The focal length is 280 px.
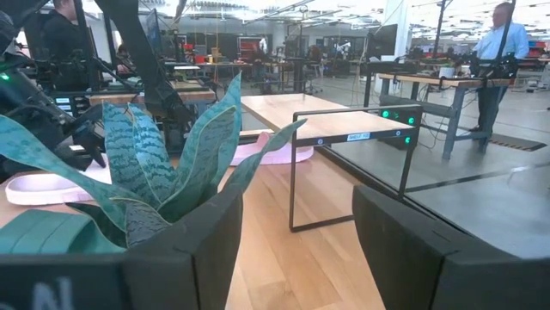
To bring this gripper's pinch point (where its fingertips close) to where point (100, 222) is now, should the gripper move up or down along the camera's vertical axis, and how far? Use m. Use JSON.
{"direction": "down", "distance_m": 0.026}

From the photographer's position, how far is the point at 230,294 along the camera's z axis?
1.012ft

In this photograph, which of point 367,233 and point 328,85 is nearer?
point 367,233

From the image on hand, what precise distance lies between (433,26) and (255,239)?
4.177 meters

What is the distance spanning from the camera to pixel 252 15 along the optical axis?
12.608 ft

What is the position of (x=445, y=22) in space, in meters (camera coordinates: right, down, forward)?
(2.136, -1.649, 3.451)

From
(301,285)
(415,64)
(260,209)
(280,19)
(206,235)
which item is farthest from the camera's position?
(280,19)

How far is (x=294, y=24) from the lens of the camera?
12.859 feet

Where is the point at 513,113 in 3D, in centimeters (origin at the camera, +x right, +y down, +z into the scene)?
(365.0, -63.7, 421.8)

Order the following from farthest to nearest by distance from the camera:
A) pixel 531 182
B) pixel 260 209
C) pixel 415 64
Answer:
pixel 415 64, pixel 531 182, pixel 260 209

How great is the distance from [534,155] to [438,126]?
1.074 m

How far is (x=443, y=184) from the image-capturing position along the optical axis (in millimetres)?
2565

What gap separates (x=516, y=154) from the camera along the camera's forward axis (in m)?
3.272

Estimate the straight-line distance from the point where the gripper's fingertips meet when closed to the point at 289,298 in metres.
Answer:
0.238

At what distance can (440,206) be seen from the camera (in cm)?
222.2

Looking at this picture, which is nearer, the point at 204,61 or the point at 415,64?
the point at 415,64

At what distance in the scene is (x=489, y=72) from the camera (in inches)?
125.42

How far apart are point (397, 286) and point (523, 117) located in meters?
5.501

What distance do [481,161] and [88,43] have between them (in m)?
3.801

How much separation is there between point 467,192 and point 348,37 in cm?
262.5

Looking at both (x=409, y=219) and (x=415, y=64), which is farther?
(x=415, y=64)

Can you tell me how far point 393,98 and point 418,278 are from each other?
3.925 m

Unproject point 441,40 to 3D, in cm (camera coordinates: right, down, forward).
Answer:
(212.3, -146.2, 352.1)

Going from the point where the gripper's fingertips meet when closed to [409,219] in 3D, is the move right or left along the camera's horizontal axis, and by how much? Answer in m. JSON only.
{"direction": "right", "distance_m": 0.026}

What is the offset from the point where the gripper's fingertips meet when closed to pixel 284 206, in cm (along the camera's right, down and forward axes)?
(0.6, 7.0, 37.6)

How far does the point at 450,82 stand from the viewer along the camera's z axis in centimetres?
293.1

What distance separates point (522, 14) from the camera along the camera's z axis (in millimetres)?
3335
